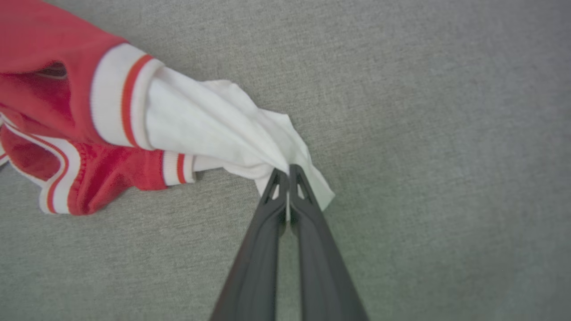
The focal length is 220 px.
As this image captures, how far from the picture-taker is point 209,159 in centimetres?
12.2

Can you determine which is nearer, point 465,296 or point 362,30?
point 465,296

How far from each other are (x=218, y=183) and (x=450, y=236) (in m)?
0.132

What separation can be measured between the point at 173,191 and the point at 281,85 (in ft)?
0.302

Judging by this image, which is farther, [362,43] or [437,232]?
[362,43]

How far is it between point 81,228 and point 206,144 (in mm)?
109

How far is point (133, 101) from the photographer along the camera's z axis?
0.098 meters

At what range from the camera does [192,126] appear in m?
0.102

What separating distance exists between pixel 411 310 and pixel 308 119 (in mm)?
119

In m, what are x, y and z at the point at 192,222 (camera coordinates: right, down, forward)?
(-0.054, 0.039, 0.127)

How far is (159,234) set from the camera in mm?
128

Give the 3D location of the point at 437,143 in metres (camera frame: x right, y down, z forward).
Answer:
(0.086, -0.008, 0.120)

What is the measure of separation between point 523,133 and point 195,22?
8.46 inches

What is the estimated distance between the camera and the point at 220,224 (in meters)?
0.126

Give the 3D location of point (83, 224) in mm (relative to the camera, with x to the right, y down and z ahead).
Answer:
(-129, 43, 133)

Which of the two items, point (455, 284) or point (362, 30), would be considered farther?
point (362, 30)

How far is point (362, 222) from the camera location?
0.389ft

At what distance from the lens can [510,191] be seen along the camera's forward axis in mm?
113

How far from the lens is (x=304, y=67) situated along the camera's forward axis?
5.29 inches

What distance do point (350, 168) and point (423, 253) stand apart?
0.059 m

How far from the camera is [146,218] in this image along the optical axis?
0.130 metres
